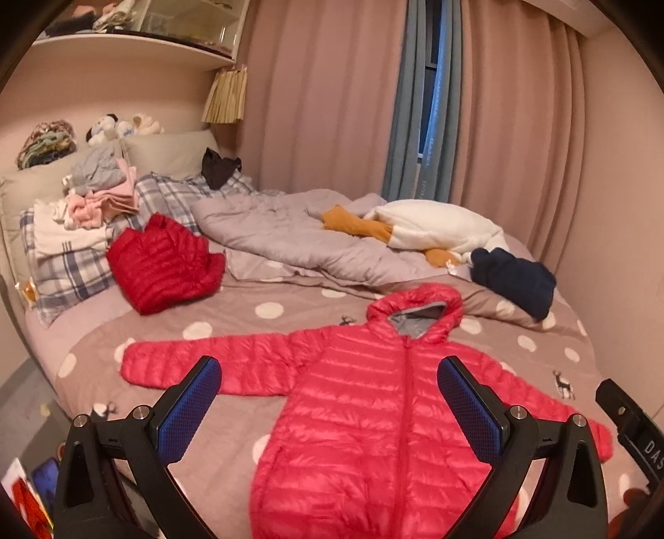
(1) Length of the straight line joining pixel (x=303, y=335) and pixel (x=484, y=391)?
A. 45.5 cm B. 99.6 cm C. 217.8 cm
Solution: A. 45.5 cm
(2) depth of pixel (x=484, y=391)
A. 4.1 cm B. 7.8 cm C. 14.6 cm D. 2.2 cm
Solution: B. 7.8 cm
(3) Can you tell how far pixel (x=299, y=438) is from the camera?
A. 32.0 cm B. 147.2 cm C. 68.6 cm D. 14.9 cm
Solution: A. 32.0 cm
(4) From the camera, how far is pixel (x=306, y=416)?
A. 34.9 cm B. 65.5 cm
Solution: A. 34.9 cm
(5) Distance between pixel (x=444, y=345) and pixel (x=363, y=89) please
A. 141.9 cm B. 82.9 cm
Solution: A. 141.9 cm
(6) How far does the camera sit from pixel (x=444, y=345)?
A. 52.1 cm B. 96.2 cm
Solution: A. 52.1 cm
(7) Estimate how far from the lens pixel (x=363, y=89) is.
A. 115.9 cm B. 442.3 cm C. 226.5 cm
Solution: A. 115.9 cm
